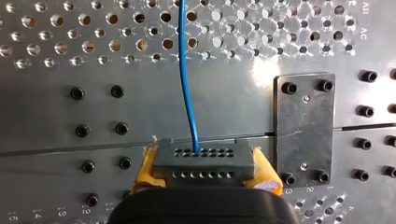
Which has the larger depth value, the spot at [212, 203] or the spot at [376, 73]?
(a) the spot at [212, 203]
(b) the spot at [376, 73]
b
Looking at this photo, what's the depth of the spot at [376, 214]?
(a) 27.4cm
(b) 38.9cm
a
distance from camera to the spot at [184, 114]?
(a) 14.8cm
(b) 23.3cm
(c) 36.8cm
b
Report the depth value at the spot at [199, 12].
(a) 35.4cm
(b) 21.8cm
b
